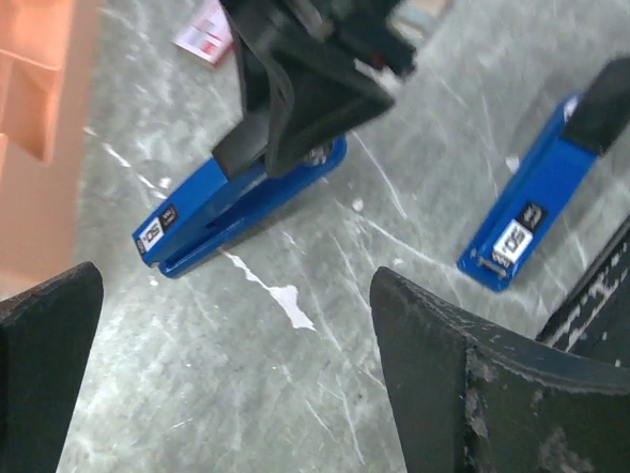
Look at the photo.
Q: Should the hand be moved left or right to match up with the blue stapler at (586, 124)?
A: To grasp the blue stapler at (586, 124), the jaws have to slide right.
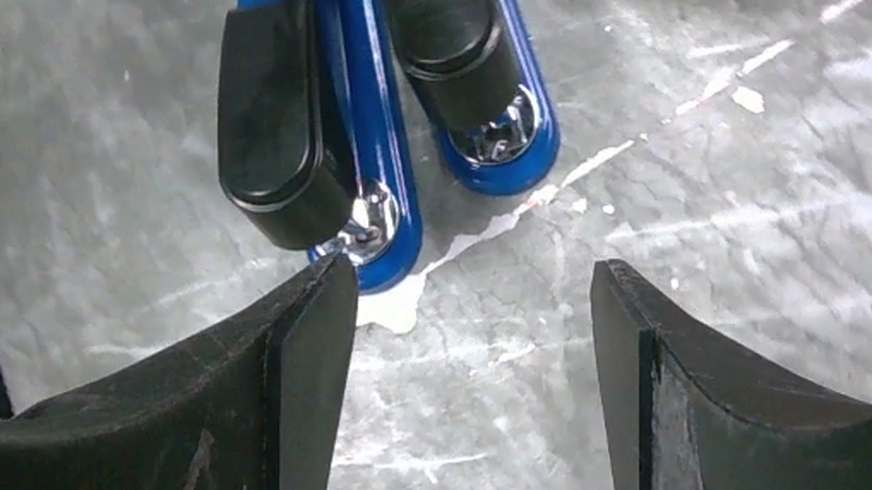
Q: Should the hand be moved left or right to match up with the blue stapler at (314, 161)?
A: To grasp the blue stapler at (314, 161), the jaws have to slide left.
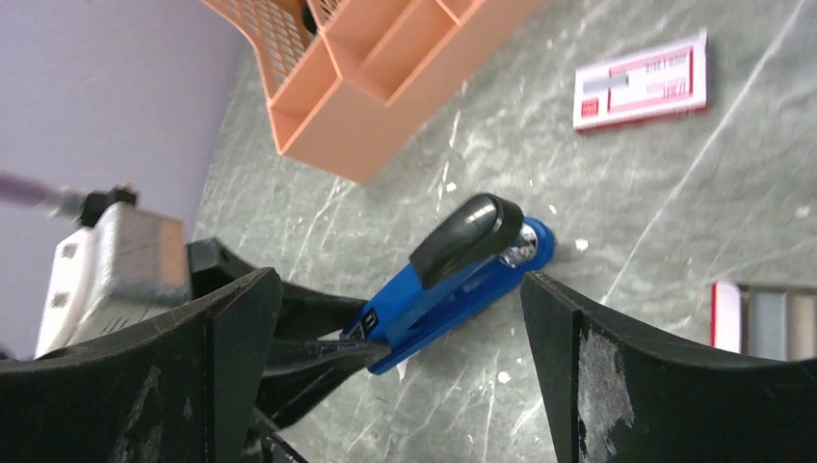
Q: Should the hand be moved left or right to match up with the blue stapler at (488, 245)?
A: To grasp the blue stapler, the jaws have to slide right.
